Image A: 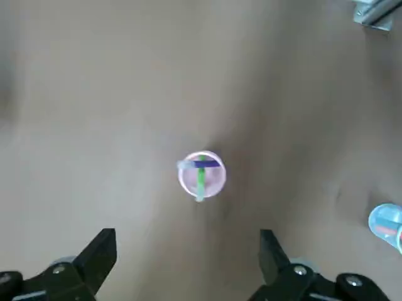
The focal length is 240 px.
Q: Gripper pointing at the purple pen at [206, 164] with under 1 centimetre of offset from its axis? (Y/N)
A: N.
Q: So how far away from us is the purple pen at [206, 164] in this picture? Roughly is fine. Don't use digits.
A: Fifty-two centimetres.
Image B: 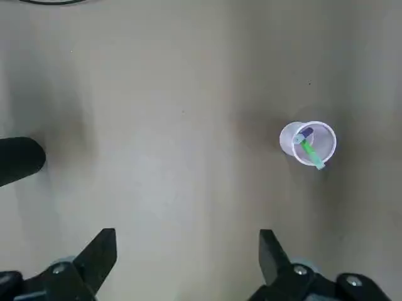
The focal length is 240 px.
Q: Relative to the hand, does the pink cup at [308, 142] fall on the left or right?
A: Right.
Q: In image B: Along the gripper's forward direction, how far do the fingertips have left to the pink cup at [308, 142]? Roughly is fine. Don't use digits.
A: Thirty-seven centimetres.
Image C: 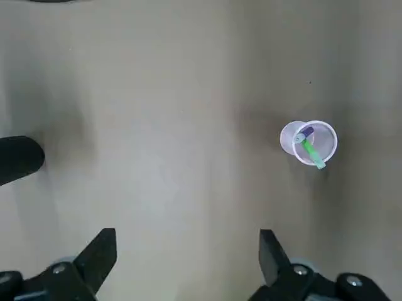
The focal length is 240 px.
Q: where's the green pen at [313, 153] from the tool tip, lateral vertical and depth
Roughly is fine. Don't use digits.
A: Twenty-three centimetres to the right, one centimetre up, thirty-four centimetres forward.
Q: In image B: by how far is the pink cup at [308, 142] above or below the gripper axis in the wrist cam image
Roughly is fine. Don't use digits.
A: Three centimetres up.
